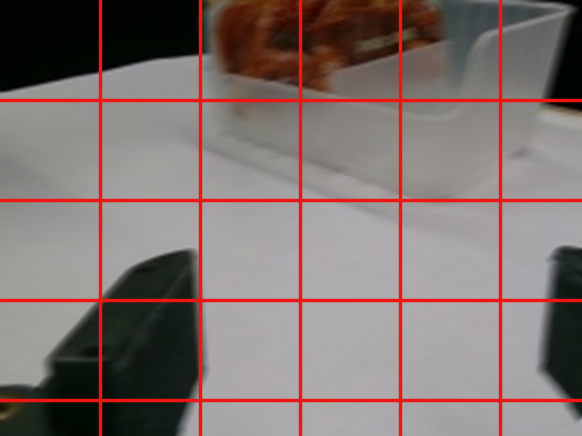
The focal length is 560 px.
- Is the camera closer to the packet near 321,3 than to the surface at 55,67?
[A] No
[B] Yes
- [B]
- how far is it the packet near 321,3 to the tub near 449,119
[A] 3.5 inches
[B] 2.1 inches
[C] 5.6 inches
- [C]
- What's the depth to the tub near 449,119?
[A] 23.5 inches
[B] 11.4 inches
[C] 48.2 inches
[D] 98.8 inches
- [B]
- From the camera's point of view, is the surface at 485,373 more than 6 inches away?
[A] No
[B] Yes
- [B]
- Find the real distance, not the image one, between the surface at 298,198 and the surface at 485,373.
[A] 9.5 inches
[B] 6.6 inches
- [B]
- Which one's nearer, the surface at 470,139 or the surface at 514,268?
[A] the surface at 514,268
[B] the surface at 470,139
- [A]
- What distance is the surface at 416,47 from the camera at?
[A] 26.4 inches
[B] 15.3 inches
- [B]
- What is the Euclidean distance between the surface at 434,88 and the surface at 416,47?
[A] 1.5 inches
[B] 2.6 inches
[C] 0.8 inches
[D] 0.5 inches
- [A]
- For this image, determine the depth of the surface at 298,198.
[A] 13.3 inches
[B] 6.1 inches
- [A]
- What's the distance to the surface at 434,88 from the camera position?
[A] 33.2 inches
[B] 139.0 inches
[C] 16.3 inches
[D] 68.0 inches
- [C]
